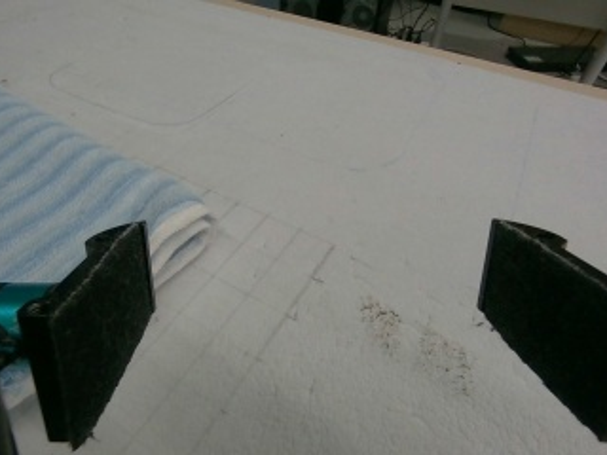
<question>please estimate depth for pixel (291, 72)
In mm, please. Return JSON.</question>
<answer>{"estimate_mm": 342}</answer>
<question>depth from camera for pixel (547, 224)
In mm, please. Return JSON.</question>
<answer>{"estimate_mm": 232}</answer>
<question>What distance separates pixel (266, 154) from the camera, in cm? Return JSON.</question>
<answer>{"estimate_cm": 26.0}</answer>
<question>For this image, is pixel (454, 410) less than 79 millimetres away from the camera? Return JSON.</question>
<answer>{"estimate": false}</answer>
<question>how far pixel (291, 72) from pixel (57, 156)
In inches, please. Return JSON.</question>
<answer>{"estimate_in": 7.7}</answer>
